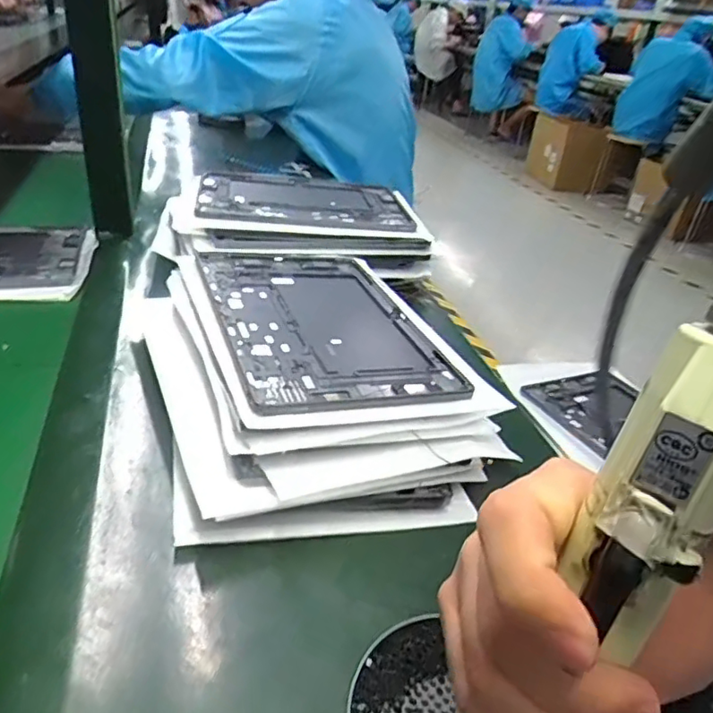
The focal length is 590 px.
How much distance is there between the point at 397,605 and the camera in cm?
34.4

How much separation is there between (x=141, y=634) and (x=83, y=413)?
19.8 centimetres

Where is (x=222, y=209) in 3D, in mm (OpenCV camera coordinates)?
(-151, -166, 659)

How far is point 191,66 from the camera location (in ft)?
3.133

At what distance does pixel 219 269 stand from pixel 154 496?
9.78 inches

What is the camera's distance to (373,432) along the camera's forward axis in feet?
1.291

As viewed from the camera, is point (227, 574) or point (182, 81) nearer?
point (227, 574)

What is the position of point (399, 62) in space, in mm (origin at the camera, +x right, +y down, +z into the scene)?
(81, -560, 1114)

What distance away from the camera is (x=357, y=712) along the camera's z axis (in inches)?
10.86

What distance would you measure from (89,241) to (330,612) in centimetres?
55.4

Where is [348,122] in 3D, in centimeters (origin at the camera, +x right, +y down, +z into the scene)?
(-1.4, -42.9, 107.2)

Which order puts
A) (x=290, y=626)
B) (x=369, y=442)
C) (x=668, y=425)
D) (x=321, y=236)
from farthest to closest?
(x=321, y=236), (x=369, y=442), (x=290, y=626), (x=668, y=425)

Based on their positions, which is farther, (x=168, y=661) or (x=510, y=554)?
(x=168, y=661)

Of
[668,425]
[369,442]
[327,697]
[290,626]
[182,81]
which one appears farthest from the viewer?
[182,81]

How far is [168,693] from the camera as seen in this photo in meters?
0.277

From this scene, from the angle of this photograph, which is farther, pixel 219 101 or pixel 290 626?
pixel 219 101

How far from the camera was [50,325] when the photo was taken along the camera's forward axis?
0.538m

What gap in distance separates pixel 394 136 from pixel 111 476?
35.96 inches

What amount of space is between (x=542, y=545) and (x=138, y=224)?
656mm

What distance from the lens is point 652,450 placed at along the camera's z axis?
0.150m

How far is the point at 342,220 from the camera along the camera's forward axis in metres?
0.683

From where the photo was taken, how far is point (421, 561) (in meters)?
0.372

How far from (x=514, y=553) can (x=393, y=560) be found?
224 millimetres
